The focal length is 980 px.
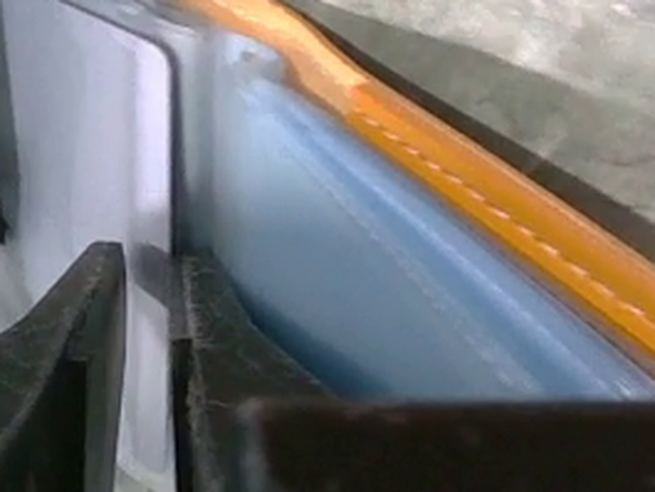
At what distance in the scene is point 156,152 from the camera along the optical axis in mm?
134

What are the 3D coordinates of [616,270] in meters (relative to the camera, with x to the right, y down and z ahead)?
(0.028, 0.002, 0.102)

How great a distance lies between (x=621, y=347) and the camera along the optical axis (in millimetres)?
103

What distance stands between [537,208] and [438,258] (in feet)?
0.04

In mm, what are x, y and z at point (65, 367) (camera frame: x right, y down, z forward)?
(-26, 12, 97)

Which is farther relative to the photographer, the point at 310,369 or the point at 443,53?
the point at 310,369

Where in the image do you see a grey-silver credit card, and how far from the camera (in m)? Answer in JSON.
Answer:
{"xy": [95, 129], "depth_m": 0.142}

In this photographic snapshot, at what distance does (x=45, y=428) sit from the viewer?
3.26 inches

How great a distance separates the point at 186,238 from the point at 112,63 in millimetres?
28

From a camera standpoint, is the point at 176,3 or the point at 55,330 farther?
the point at 176,3

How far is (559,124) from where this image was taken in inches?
4.01

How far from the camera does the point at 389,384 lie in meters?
0.12

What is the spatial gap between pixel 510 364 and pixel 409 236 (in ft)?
0.06

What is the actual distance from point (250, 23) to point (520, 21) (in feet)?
0.12

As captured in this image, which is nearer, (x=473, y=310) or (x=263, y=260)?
(x=473, y=310)

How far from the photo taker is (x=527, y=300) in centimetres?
10.5

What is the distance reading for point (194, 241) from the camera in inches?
5.62

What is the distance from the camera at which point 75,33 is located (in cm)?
13.5
